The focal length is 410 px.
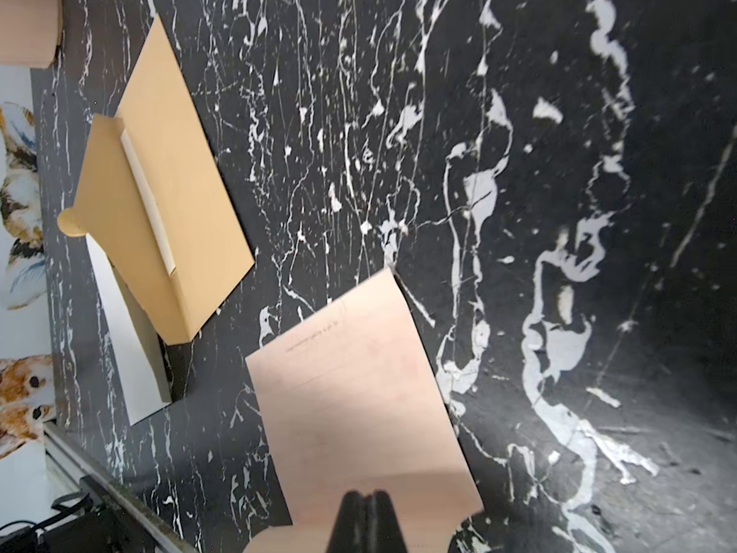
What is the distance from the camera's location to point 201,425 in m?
0.327

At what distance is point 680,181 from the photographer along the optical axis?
0.403ft

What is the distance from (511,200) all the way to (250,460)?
0.779 ft

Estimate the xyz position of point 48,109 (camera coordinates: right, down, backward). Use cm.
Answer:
(-42.2, -20.6, -54.3)

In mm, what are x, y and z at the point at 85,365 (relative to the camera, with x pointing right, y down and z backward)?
(-353, 103, -513)

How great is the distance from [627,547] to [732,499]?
0.036 metres

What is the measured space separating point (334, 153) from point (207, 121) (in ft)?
0.430

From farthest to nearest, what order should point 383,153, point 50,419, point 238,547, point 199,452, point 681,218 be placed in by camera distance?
point 50,419
point 199,452
point 238,547
point 383,153
point 681,218

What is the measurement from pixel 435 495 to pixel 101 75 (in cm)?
47.3

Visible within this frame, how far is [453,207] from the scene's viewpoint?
6.78 inches

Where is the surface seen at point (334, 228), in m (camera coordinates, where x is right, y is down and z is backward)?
(-0.018, -0.024, -0.218)

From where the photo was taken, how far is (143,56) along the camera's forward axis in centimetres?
34.8

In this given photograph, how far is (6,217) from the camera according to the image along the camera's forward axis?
0.631 meters

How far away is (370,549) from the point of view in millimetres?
76

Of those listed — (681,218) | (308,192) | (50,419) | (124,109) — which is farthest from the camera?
(50,419)

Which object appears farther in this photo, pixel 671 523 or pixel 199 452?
pixel 199 452

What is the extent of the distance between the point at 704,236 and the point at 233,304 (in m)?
0.256

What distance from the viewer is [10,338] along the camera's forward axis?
25.10 inches

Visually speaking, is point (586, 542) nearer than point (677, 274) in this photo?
No

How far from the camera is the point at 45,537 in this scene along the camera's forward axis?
41.2 centimetres

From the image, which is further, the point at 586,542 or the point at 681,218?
the point at 586,542

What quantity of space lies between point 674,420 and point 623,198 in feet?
0.219

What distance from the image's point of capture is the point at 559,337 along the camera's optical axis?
148 mm
